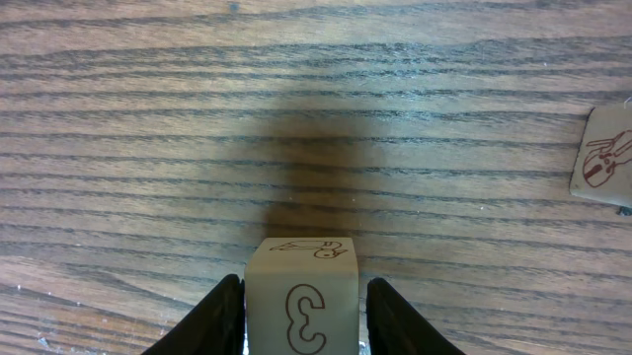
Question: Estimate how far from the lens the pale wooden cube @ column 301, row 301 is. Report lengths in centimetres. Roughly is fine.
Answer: About 8 centimetres.

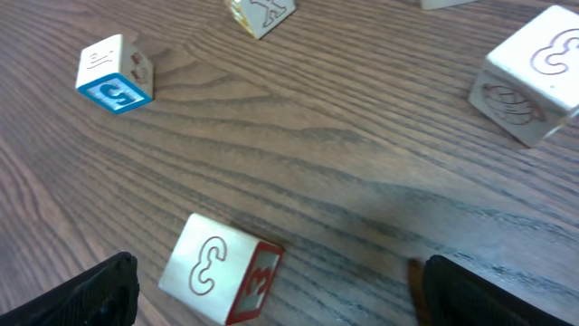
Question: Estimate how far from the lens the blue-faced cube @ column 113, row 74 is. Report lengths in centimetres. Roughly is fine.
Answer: About 16 centimetres.

